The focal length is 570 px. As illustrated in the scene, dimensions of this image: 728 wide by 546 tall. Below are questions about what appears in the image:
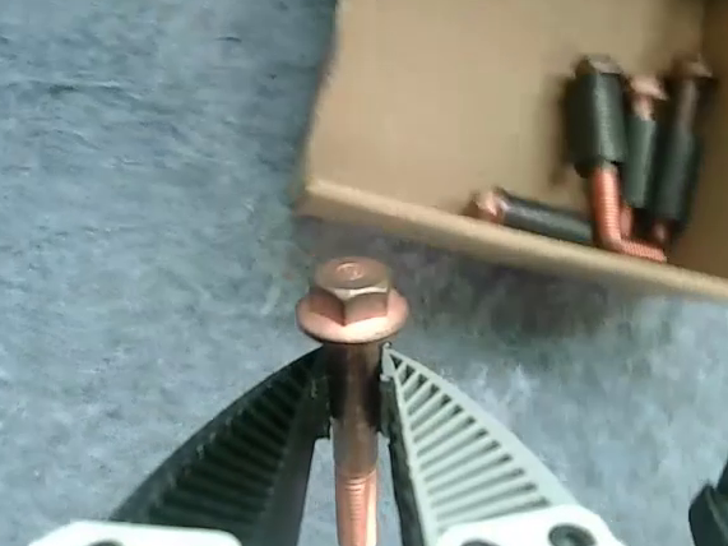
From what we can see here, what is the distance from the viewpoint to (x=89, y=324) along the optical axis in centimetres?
19.3

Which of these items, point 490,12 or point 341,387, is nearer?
point 341,387

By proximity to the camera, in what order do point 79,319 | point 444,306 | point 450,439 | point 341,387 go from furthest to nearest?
point 444,306 > point 79,319 > point 341,387 > point 450,439

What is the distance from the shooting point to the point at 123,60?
19.8cm

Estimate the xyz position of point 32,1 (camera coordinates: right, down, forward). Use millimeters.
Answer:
(-110, -90, 193)

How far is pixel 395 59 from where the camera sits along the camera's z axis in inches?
8.26

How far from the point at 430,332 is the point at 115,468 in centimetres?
11.7

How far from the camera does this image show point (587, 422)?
0.221 meters

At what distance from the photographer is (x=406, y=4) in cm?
21.1

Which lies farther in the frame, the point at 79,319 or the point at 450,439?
the point at 79,319

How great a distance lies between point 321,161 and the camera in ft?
0.669

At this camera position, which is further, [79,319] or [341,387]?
[79,319]

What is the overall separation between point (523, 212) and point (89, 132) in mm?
150

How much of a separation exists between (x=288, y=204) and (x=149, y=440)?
93 mm

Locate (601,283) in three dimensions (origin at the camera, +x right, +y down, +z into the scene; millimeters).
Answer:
(92, 4, 223)

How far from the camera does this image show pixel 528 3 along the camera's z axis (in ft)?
0.719

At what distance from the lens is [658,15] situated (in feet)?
0.751

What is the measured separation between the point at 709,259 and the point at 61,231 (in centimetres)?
22.7

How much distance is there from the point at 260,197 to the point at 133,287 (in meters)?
0.052

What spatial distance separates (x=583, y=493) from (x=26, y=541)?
196 mm

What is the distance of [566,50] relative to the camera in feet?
0.727

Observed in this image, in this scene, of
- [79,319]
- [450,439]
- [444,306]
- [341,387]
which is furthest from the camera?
[444,306]

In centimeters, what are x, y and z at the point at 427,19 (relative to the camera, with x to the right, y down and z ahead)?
(2.3, -9.3, 21.2)
